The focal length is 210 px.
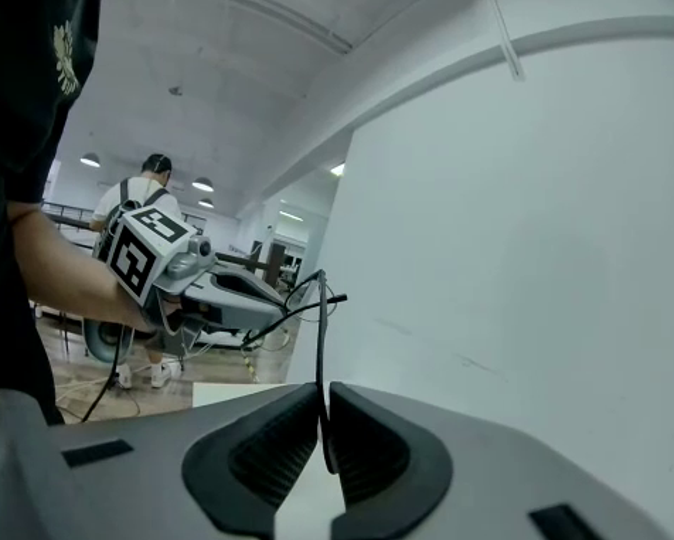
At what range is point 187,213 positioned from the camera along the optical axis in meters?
5.361

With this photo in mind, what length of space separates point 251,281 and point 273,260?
7.297 feet

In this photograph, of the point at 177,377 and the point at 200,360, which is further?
the point at 200,360

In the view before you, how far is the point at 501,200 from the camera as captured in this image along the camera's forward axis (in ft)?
1.694

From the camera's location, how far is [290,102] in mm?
2975

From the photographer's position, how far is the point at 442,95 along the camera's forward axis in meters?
0.745

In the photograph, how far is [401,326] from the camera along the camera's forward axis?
2.347 ft

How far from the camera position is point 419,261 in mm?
718

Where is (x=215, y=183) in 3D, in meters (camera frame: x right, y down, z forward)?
(-3.437, -2.515, 5.377)

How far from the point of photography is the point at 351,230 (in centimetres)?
109.3

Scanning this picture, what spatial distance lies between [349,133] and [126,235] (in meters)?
1.613

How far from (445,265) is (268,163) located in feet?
13.404

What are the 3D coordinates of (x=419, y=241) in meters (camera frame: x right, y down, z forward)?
(0.294, -0.101, 0.734)

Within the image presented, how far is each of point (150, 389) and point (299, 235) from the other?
176.15 inches

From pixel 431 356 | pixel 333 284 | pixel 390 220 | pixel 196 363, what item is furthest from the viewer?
pixel 196 363

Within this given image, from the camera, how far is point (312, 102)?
2.331 metres

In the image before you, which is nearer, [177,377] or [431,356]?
[431,356]

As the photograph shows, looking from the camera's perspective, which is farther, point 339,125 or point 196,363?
point 196,363

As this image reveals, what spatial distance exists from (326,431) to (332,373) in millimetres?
952

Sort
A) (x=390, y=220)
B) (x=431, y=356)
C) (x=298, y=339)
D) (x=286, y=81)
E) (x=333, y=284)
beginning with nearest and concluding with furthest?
(x=431, y=356) < (x=390, y=220) < (x=333, y=284) < (x=298, y=339) < (x=286, y=81)

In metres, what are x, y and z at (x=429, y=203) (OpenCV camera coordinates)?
(0.335, -0.241, 0.729)

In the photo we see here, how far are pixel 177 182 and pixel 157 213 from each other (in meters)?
7.089

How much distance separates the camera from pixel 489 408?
16.35 inches
